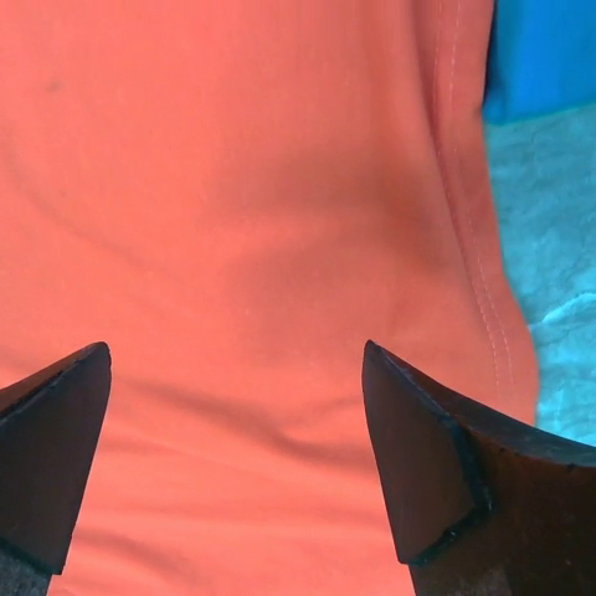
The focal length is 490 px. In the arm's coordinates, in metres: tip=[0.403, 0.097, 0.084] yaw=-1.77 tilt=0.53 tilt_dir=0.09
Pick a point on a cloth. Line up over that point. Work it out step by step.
Cloth: pixel (234, 191)
Where the gripper would land: (268, 280)
Error right in the picture: about -0.014 m
Error up in the picture: about 0.039 m
Picture right, in the arm's axes = (cos(yaw), sin(yaw)) = (cos(-1.77), sin(-1.77)) = (-0.198, -0.980)
Picture up, in the arm's axes = (-sin(yaw), cos(yaw)) = (0.980, -0.198)
Move = error right * picture right + error up * picture up = -0.014 * (-0.198, -0.980) + 0.039 * (0.980, -0.198) = (0.041, 0.006) m
Target = tip + move = (0.403, 0.097) + (0.041, 0.006) = (0.444, 0.103) m
Distance to move = sqrt(0.041^2 + 0.006^2) = 0.041 m
Already lined up (within 0.02 m)? 0.041 >= 0.02, so no
